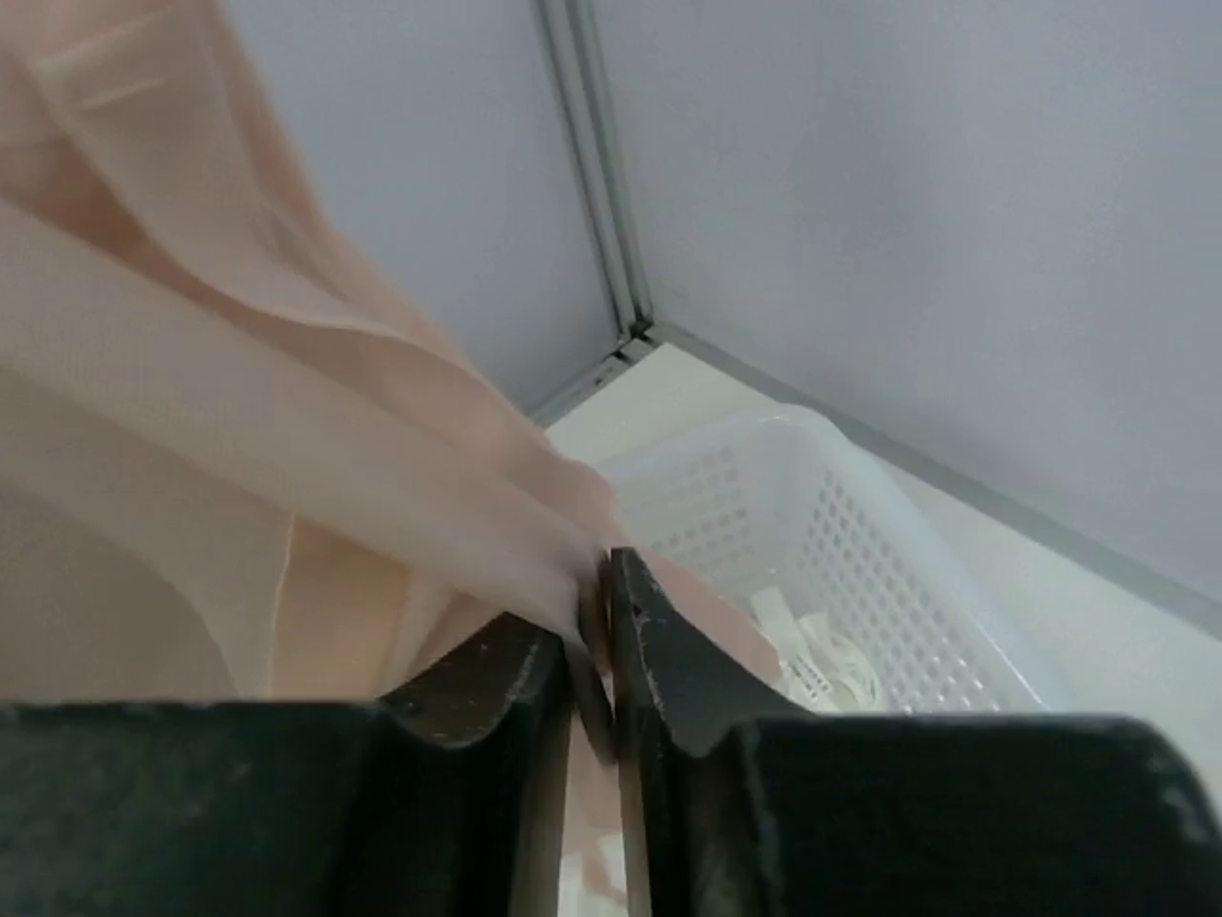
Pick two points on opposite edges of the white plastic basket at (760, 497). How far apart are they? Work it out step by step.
True span ≈ 21.5 cm
Edges: (670, 440), (1066, 699)
Apparent span = √((1066 − 670)² + (699 − 440)²) = 473 px
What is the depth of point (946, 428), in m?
0.485
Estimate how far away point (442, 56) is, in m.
0.484
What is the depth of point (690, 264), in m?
0.597
